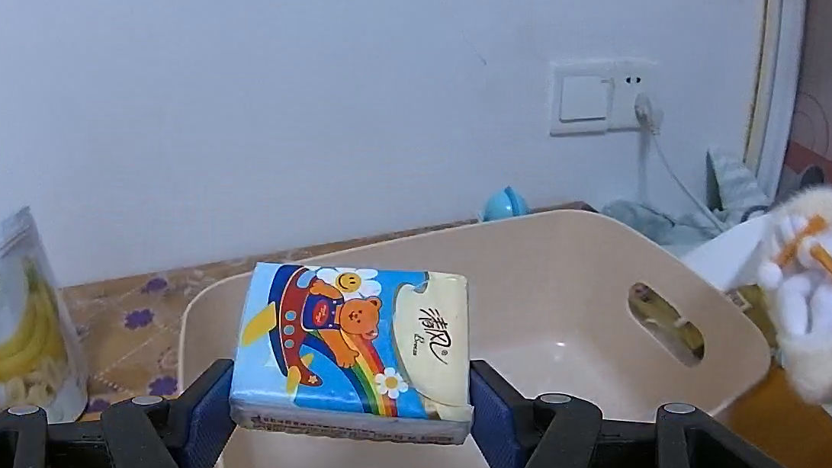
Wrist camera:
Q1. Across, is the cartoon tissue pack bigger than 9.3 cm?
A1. No

